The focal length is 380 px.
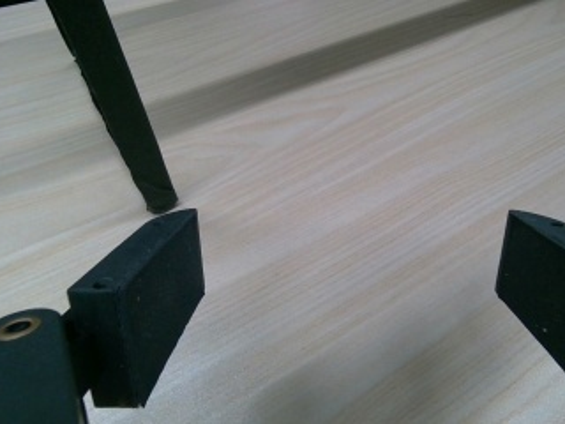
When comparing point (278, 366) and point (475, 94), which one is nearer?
point (278, 366)

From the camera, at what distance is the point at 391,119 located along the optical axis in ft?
0.919

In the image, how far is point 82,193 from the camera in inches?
9.94

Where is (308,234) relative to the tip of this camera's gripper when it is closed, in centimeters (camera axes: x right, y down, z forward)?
(-0.6, 0.5, 9.9)

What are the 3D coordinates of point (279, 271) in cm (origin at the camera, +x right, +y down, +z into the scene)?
(-0.1, 3.0, 19.6)

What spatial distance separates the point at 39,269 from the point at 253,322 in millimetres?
116

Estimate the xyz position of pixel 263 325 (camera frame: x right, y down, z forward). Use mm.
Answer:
(-8, 51, 175)

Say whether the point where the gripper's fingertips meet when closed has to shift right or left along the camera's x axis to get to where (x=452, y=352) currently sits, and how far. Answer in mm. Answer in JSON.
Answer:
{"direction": "right", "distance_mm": 53}

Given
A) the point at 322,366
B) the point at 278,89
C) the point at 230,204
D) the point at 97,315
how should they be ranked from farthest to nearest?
the point at 278,89 → the point at 230,204 → the point at 322,366 → the point at 97,315

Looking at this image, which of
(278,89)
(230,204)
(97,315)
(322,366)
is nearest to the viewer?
(97,315)

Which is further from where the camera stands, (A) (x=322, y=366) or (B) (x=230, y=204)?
(B) (x=230, y=204)

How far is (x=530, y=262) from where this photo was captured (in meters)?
0.088

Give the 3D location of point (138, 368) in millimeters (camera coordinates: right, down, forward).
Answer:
(-26, 29, 73)

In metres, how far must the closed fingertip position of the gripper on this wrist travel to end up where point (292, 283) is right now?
0.084

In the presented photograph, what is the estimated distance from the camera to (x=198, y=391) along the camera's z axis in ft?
0.529

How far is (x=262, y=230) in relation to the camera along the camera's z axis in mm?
215

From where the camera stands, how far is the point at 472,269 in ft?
0.602

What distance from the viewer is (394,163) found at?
0.246 m

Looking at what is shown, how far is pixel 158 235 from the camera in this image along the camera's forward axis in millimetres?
86

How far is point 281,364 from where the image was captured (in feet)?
0.543

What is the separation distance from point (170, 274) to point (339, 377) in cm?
10.6

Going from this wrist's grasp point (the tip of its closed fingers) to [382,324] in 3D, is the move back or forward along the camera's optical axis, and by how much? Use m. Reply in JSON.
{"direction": "forward", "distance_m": 0.060}

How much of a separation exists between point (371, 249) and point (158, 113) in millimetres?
204

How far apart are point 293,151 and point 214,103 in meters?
0.092

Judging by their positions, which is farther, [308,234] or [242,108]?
[242,108]

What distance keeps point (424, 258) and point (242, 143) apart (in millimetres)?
149

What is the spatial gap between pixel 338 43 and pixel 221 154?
7.55 inches
